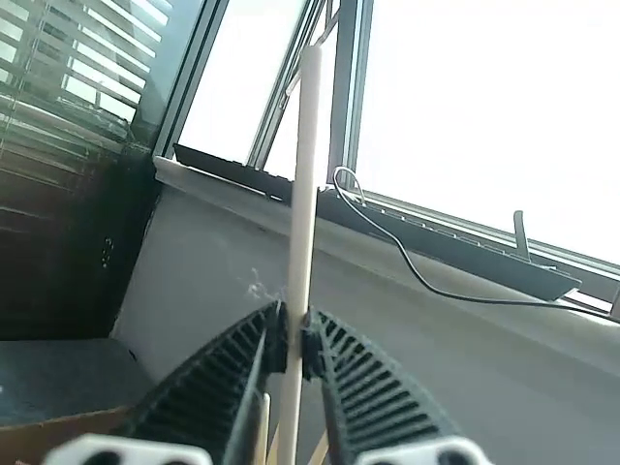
**Let me check the distance from the surface at <161, 90> to the surface at <549, 379>. I need it in mm. Number only.**
574

**How far is the surface at <172, 221> located from the surface at <486, 319> in mm? Number only.**
439

**I'd like the distance from the camera to the surface at <486, 319>. I need it in mm. Number only.**
324

**Depth to the surface at <213, 243>, please. I need it in mm. Number only.**
552

**What is the direct line distance between the surface at <532, 15> and the surface at <213, 243> in mm? Number only.**
603

**What distance separates the surface at <161, 90> from the camera in mm? Number only.**
611

**Range to the surface at <294, 302> in mm? Number only.**
120

